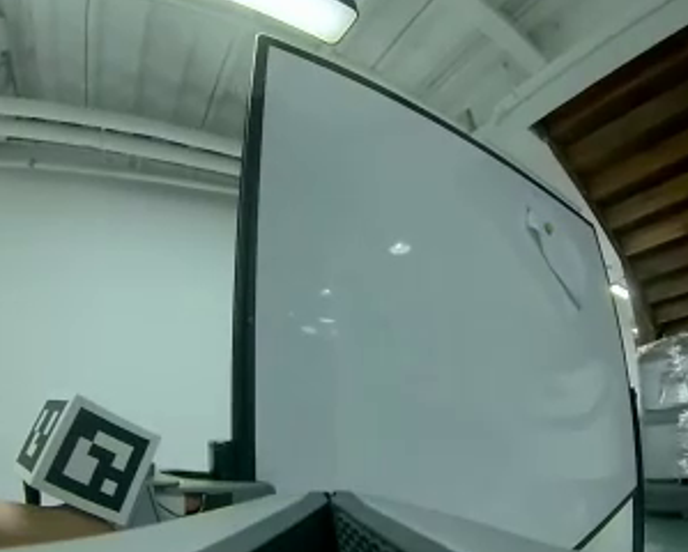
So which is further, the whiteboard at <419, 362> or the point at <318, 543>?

The whiteboard at <419, 362>.

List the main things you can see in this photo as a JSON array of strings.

["whiteboard", "cube with black and white markers", "ceiling light", "white ceiling", "white wall", "brown slatted structure"]

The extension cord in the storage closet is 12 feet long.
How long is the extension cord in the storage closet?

The extension cord is 12 feet long.

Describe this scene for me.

A large whiteboard with a dark frame stands in an indoor space with white walls and a white ceiling. A cube with black and white marker patterns sits at the lower left, and a bright light hangs overhead. Brown slats are visible at the upper right, with something shiny and pale below them.

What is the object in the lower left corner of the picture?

It is a white cube with black square marker patterns on its faces.

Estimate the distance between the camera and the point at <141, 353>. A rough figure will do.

1.6 metres.

